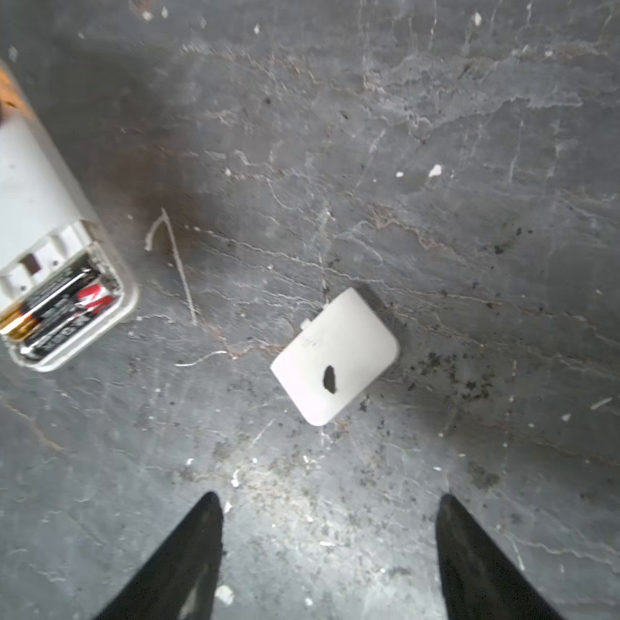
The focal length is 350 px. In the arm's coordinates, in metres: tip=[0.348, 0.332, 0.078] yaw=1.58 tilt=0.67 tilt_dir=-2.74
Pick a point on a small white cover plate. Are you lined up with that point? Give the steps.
Small white cover plate: at (345, 341)
Spot straight below the gripper: (369, 451)
Error right in the picture ≈ -0.007 m
Error up in the picture ≈ 0.046 m
Picture right, in the arm's axes = (cos(yaw), sin(yaw)) = (cos(1.58), sin(1.58)) = (-0.009, 1.000)
Picture up, in the arm's axes = (-sin(yaw), cos(yaw)) = (-1.000, -0.009)
Move = error right · picture right + error up · picture up = -0.007 · (-0.009, 1.000) + 0.046 · (-1.000, -0.009) = (-0.046, -0.007) m
Goal = tip + move = (0.348, 0.332) + (-0.046, -0.007) = (0.302, 0.325) m
Length of the move = √((-0.046)² + (-0.007)²) = 0.047 m
Lined up (within 0.02 m)? 0.047 ≥ 0.02, so no
